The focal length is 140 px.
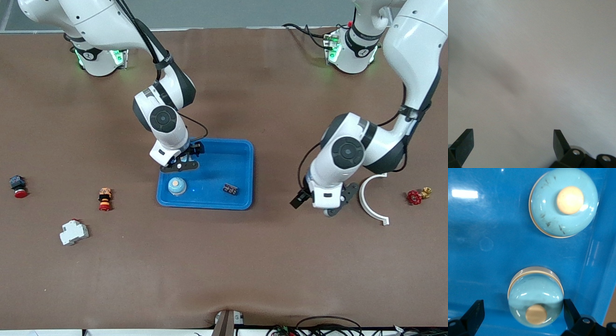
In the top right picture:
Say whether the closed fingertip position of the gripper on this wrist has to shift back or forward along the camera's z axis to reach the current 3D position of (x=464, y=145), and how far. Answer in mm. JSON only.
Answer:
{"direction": "back", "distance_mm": 39}

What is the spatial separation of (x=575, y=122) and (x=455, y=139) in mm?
238

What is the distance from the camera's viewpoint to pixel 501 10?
0.218 meters

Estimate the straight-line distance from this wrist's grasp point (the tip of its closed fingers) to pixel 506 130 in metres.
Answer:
0.103

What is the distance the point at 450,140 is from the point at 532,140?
161mm

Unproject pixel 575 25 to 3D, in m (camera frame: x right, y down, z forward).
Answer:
(0.072, -0.099, 0.233)

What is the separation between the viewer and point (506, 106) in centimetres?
24.9

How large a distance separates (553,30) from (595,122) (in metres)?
0.189

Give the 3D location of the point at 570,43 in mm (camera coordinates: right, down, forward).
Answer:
(66, -69, 238)

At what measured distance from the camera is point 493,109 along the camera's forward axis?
0.248 metres

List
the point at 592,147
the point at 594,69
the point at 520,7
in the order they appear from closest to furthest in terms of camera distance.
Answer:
the point at 520,7, the point at 594,69, the point at 592,147

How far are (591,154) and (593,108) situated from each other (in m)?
0.100

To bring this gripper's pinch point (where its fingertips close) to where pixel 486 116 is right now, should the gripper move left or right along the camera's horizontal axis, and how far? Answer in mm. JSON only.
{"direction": "left", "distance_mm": 64}

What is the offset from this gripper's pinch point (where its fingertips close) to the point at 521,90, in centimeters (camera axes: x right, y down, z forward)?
(0.4, -5.3, 8.3)

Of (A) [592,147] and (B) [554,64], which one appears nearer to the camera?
(B) [554,64]

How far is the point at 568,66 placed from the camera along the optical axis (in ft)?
0.802

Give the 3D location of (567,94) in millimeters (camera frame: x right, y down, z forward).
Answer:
(65, 20, 254)

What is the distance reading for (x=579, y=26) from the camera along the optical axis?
234mm

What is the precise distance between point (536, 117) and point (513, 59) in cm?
11.6

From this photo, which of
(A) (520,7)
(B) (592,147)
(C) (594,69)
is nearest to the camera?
(A) (520,7)

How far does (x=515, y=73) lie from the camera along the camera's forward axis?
239 millimetres

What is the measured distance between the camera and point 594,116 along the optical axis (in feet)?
0.875

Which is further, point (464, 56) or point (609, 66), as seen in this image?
point (609, 66)

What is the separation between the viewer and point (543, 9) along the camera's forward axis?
0.735 ft

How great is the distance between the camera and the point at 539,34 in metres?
0.230

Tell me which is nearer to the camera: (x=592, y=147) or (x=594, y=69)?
(x=594, y=69)

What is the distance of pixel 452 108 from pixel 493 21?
0.173m
